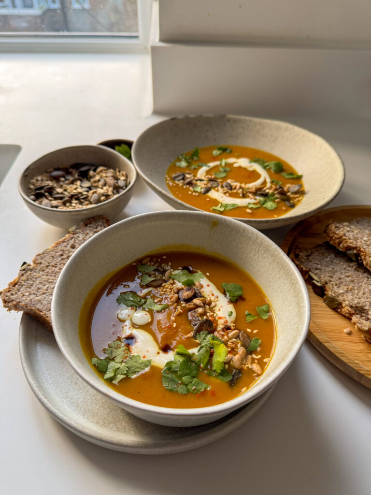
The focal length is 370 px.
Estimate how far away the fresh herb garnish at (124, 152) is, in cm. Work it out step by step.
Endpoints: (115, 146), (131, 156)
Physical span ≈ 2.3 cm
Span in the image = √((131 − 115)² + (156 − 146)²) = 19 px
Distance = focal length × physical span ÷ span in the image = 370 × 2.3 ÷ 19 = 44.8 cm
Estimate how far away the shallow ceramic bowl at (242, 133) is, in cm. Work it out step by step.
Endpoints: (135, 140), (341, 189)
Physical span ≈ 25.9 cm
Span in the image = √((341 − 135)² + (189 − 140)²) = 212 px
Distance = focal length × physical span ÷ span in the image = 370 × 25.9 ÷ 212 = 45.2 cm
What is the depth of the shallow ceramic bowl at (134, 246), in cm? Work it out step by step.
Endpoints: (50, 318), (309, 318)
Physical span ≈ 19.3 cm
Span in the image = 309 − 50 = 259 px
Distance = focal length × physical span ÷ span in the image = 370 × 19.3 ÷ 259 = 27.6 cm
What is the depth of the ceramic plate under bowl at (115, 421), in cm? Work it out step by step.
Endpoints: (19, 325), (267, 399)
Physical span ≈ 16.5 cm
Span in the image = √((267 − 19)² + (399 − 325)²) = 259 px
Distance = focal length × physical span ÷ span in the image = 370 × 16.5 ÷ 259 = 23.6 cm
